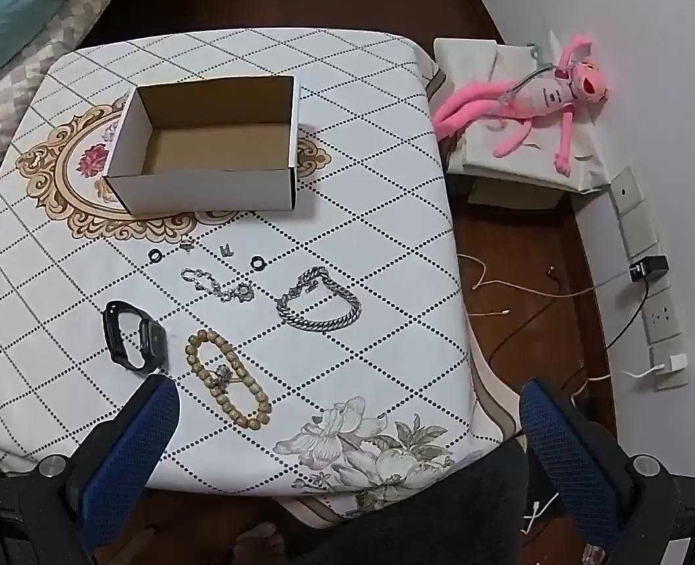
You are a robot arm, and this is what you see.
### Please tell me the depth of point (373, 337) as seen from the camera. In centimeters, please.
35.7

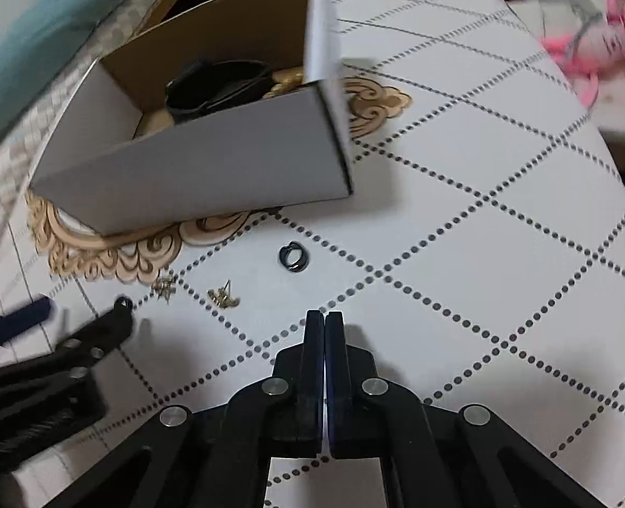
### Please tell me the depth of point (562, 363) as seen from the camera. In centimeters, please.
10.1

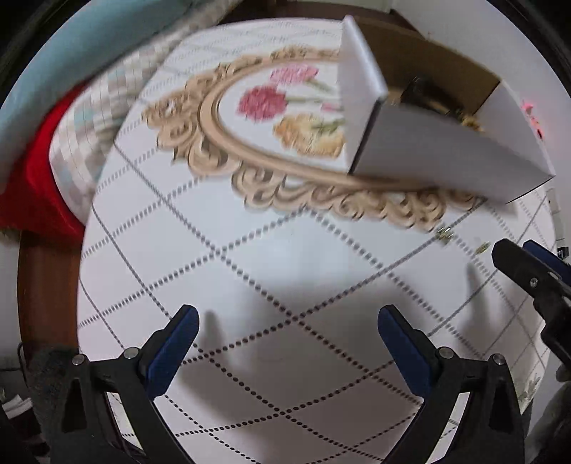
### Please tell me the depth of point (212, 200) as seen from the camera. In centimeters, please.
14.0

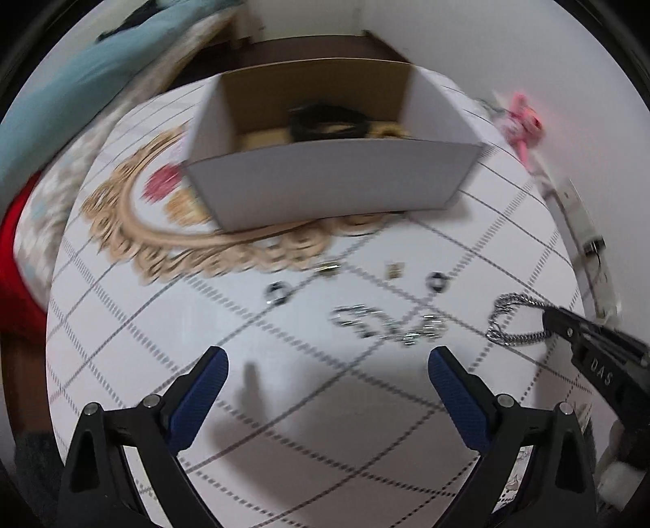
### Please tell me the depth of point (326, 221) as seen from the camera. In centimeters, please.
16.9

